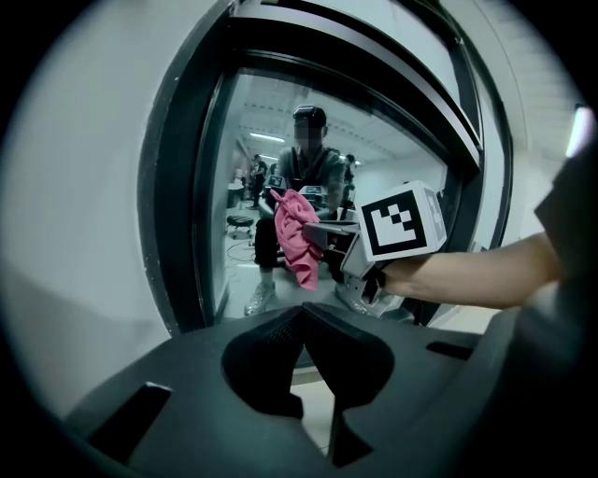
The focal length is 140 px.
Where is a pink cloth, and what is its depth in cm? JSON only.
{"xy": [295, 211], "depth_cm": 24.3}
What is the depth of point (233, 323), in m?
0.07
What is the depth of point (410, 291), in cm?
14.5
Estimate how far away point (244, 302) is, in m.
0.69
